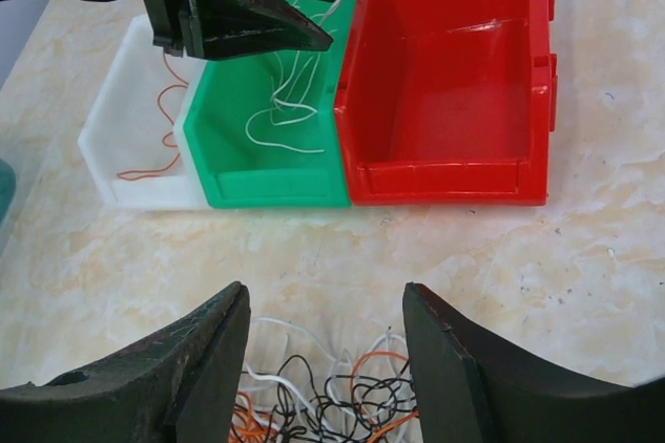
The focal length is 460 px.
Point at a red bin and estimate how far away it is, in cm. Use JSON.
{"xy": [445, 103], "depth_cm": 34.0}
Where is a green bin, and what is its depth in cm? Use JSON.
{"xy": [254, 176], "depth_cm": 32.9}
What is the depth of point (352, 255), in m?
0.323
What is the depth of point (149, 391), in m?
0.069
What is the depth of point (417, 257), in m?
0.302
